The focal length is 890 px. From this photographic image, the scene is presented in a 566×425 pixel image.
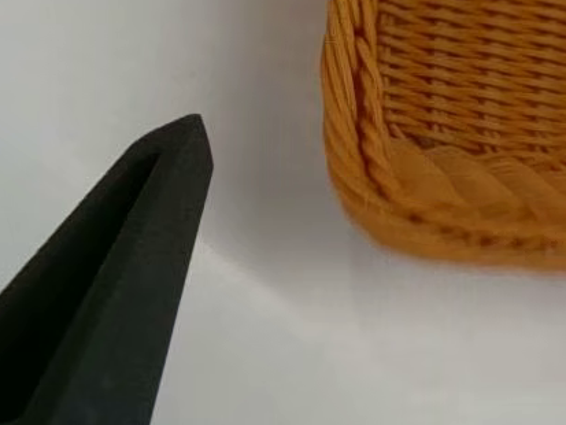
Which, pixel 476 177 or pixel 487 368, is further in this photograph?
pixel 487 368

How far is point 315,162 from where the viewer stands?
31.3 cm

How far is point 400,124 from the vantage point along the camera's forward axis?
1.043 feet

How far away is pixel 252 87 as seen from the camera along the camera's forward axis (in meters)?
0.307

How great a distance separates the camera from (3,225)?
28.7cm

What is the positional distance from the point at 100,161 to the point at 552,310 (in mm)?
176

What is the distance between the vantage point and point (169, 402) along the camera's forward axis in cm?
29.9

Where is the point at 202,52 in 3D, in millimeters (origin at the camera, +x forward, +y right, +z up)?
(302, -25, 53)

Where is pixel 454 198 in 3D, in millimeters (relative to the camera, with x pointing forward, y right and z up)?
(260, 51, 4)

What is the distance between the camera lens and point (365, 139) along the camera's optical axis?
239 millimetres

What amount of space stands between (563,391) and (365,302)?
3.68 inches

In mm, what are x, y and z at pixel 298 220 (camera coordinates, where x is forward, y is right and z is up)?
(311, 6, -3)

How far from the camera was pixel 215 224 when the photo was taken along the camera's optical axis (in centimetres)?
30.3

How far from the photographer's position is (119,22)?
29.5cm

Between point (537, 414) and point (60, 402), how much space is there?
0.289m

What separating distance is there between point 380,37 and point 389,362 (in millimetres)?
117

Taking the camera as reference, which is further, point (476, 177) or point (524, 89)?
point (524, 89)

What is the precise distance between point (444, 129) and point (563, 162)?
0.053 metres

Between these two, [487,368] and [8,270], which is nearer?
[8,270]

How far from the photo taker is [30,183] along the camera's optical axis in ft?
0.947

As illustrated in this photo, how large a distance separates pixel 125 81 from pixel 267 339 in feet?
0.314
